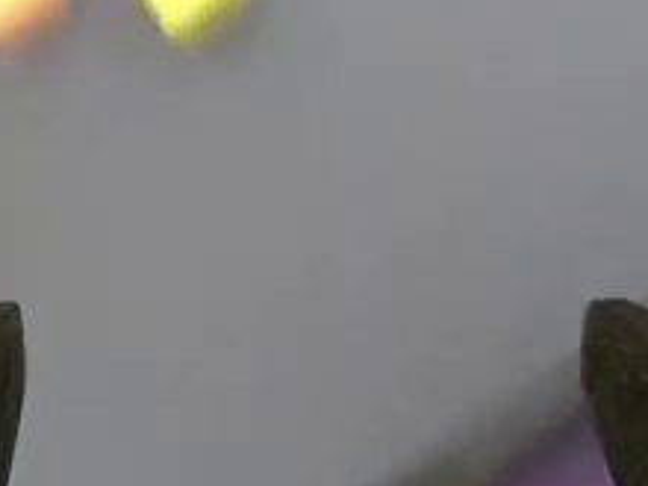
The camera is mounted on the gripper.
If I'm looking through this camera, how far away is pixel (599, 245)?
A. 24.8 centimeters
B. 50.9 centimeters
A
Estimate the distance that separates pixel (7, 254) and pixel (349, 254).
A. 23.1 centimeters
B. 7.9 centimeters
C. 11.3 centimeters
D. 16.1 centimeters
C
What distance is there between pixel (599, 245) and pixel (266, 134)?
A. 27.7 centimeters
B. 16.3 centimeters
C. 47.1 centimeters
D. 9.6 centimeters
D
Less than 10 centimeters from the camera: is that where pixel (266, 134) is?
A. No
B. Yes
A
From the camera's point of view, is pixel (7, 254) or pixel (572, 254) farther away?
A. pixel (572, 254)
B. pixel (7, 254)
B
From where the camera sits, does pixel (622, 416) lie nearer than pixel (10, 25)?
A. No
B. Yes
B
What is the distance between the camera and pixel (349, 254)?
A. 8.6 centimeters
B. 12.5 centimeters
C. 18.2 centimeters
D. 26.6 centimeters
D
